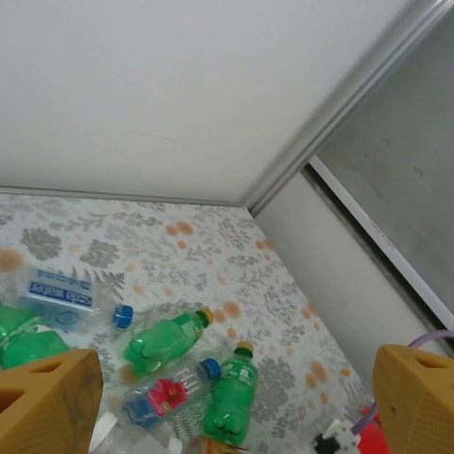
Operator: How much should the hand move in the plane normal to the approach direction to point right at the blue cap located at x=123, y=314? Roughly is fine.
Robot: 15 cm left, 25 cm down
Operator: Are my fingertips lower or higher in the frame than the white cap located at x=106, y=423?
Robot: Higher
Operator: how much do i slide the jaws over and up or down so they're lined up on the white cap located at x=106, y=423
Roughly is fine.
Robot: 14 cm left, 29 cm down
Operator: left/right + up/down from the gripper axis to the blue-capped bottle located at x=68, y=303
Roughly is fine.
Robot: 20 cm left, 21 cm down
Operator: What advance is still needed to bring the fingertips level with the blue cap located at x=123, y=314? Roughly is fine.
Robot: Approximately 34 cm
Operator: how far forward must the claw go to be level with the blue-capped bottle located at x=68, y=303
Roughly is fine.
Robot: Approximately 30 cm
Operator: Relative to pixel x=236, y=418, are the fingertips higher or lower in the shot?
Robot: Higher
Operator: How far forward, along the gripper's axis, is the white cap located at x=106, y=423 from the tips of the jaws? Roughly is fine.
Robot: Approximately 20 cm
